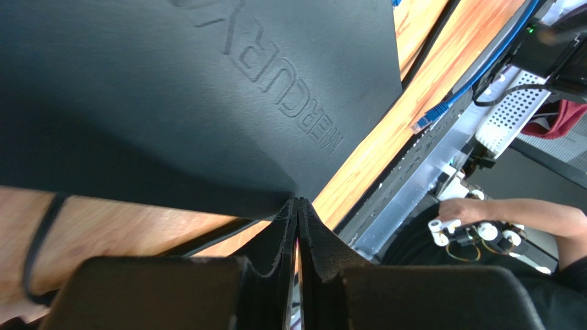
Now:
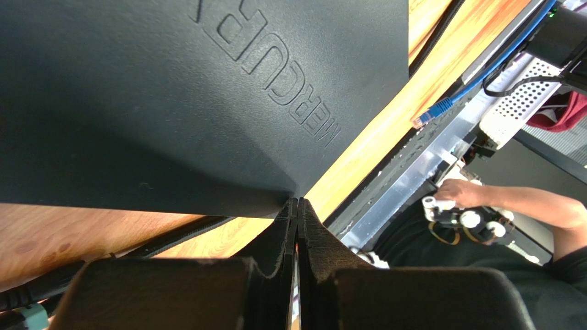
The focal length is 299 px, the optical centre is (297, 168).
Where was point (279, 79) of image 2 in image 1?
[288, 95]
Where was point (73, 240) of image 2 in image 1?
[113, 246]
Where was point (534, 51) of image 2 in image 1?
[519, 63]
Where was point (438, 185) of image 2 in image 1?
[440, 198]
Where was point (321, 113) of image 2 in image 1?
[325, 123]
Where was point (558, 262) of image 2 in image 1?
[564, 270]
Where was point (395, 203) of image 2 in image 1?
[398, 216]
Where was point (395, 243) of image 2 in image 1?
[403, 256]
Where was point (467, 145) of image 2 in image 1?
[466, 156]
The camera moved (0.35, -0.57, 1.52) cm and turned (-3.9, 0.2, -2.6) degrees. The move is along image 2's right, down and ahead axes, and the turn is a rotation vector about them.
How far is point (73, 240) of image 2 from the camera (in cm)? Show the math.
Match in image 1: (113, 246)
Lens distortion: small
Corrected for the turn = (113, 246) rotated by (3.9, -0.2, 2.6) degrees = (111, 216)
Disparity in x = 111 - 73 = 38 px
Pixels from centre = 111 - 297 = -186 px
Depth = (focal length · move right - pixels from centre · move ahead) / disparity = (299 · 0.35 - (-186) · 1.52) / 38 = (104.65 - (-282.72)) / 38 = 387.37 / 38 = 10.2 cm
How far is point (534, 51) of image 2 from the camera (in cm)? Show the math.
Match in image 1: (519, 63)
Lens distortion: small
Corrected for the turn = (519, 63) rotated by (3.9, -0.2, 2.6) degrees = (528, 50)
Disparity in x = 528 - 534 = -6 px, too small to triangulate
Estimated depth ≈ 40.7 cm
